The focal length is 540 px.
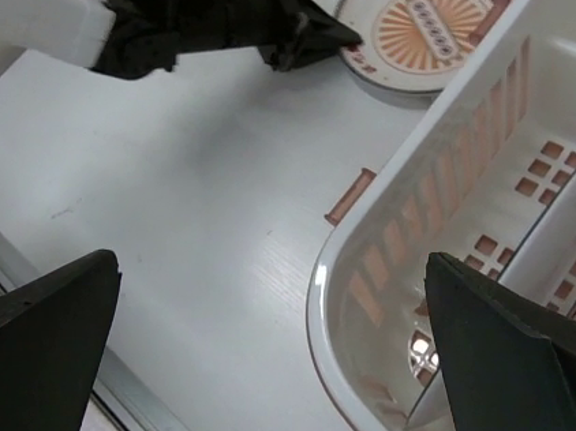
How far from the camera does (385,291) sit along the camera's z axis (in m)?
0.408

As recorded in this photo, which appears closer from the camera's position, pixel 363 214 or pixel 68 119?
pixel 363 214

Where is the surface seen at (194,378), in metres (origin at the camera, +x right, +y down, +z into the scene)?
(-0.086, 0.149, 0.496)

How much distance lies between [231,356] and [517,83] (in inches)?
13.32

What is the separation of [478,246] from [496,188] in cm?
5.5

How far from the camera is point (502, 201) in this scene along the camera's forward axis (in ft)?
1.538

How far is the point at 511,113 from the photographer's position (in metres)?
0.439

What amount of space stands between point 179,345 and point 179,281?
6.3 cm

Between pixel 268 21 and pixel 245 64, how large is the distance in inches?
4.38

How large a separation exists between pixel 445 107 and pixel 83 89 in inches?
20.11

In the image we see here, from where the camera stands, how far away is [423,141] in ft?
1.126

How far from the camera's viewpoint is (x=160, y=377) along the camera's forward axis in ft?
1.661

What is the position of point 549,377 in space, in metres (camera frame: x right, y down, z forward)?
(0.038, 0.023, 0.078)

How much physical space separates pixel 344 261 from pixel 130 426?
0.292 meters

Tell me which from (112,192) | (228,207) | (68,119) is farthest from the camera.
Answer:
(68,119)

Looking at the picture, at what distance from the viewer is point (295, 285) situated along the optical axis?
50.4 cm

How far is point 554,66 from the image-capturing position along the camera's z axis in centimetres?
41.6

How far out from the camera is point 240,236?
1.770 feet

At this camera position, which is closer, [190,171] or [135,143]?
[190,171]

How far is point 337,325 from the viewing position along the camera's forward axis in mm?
325

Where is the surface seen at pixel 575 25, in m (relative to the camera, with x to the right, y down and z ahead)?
(0.219, -0.145, 0.398)

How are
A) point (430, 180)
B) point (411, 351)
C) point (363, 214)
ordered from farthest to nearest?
point (411, 351), point (430, 180), point (363, 214)

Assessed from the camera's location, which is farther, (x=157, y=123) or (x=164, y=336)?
(x=157, y=123)
